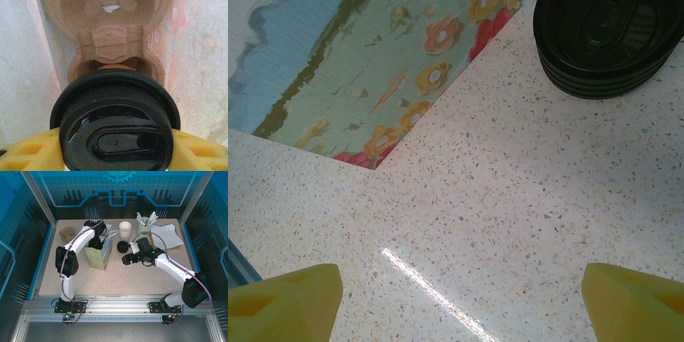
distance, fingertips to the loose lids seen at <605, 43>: 18.0 centimeters
